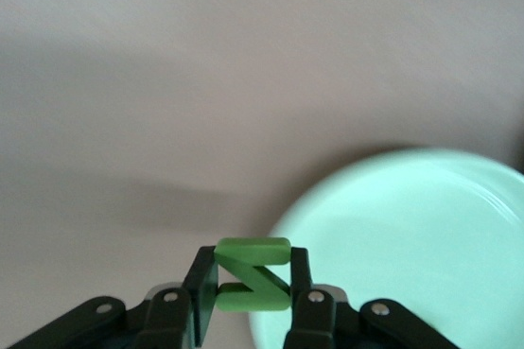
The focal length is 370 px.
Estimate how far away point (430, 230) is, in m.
0.233
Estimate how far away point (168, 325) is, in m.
0.098
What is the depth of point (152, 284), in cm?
24.5
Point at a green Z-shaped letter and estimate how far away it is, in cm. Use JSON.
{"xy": [260, 290], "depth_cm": 15.2}
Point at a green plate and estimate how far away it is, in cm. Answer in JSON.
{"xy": [444, 233], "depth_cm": 23.3}
